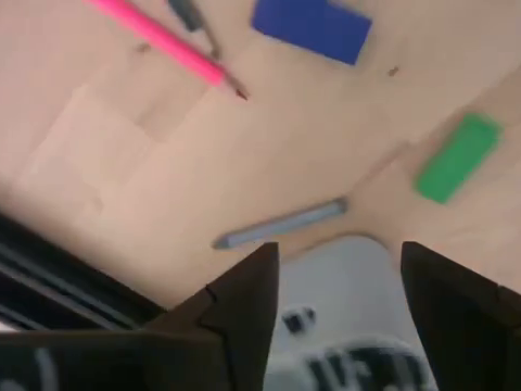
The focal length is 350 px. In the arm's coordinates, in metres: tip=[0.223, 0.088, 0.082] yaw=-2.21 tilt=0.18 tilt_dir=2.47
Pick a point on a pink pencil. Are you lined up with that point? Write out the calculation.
Pink pencil: pixel (167, 42)
Going straight down, the gripper lands at: (330, 148)
Gap right in the picture ~ -0.075 m
Gap up in the picture ~ 0.054 m
Picture right, in the arm's axes = (cos(yaw), sin(yaw)) = (cos(-2.21), sin(-2.21)) = (-0.597, -0.803)
Picture up, in the arm's axes = (-sin(yaw), cos(yaw)) = (0.803, -0.597)
Move = gap right * picture right + gap up * picture up = -0.075 * (-0.597, -0.803) + 0.054 * (0.803, -0.597) = (0.088, 0.028) m
New position = tip + move = (0.223, 0.088) + (0.088, 0.028) = (0.311, 0.116) m
Distance to move = sqrt(0.088**2 + 0.028**2) = 0.092 m
Lined up (within 0.02 m)? 0.092 >= 0.02, so no
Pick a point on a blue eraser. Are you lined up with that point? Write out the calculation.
Blue eraser: pixel (313, 27)
Going straight down, the gripper lands at: (330, 148)
Gap right in the picture ~ -0.008 m
Gap up in the picture ~ 0.060 m
Picture right, in the arm's axes = (cos(yaw), sin(yaw)) = (cos(-2.21), sin(-2.21)) = (-0.597, -0.803)
Picture up, in the arm's axes = (-sin(yaw), cos(yaw)) = (0.803, -0.597)
Move = gap right * picture right + gap up * picture up = -0.008 * (-0.597, -0.803) + 0.060 * (0.803, -0.597) = (0.053, -0.029) m
New position = tip + move = (0.223, 0.088) + (0.053, -0.029) = (0.276, 0.059) m
Distance to move = sqrt(0.053**2 + (-0.029)**2) = 0.060 m
Lined up (within 0.02 m)? 0.060 >= 0.02, so no
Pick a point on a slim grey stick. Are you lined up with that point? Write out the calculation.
Slim grey stick: pixel (280, 224)
Going straight down, the gripper lands at: (330, 148)
Gap right in the picture ~ -0.028 m
Gap up in the picture ~ -0.047 m
Picture right, in the arm's axes = (cos(yaw), sin(yaw)) = (cos(-2.21), sin(-2.21)) = (-0.597, -0.803)
Picture up, in the arm's axes = (-sin(yaw), cos(yaw)) = (0.803, -0.597)
Move = gap right * picture right + gap up * picture up = -0.028 * (-0.597, -0.803) + (-0.047) * (0.803, -0.597) = (-0.021, 0.051) m
New position = tip + move = (0.223, 0.088) + (-0.021, 0.051) = (0.202, 0.139) m
Distance to move = sqrt((-0.021)**2 + 0.051**2) = 0.055 m
Lined up (within 0.02 m)? 0.055 >= 0.02, so no
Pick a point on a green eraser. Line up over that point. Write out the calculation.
Green eraser: pixel (458, 159)
Going straight down, the gripper lands at: (330, 148)
Gap right in the picture ~ 0.069 m
Gap up in the picture ~ -0.004 m
Picture right, in the arm's axes = (cos(yaw), sin(yaw)) = (cos(-2.21), sin(-2.21)) = (-0.597, -0.803)
Picture up, in the arm's axes = (-sin(yaw), cos(yaw)) = (0.803, -0.597)
Move = gap right * picture right + gap up * picture up = 0.069 * (-0.597, -0.803) + (-0.004) * (0.803, -0.597) = (-0.044, -0.053) m
New position = tip + move = (0.223, 0.088) + (-0.044, -0.053) = (0.179, 0.035) m
Distance to move = sqrt((-0.044)**2 + (-0.053)**2) = 0.069 m
Already lined up (within 0.02 m)? 0.069 >= 0.02, so no
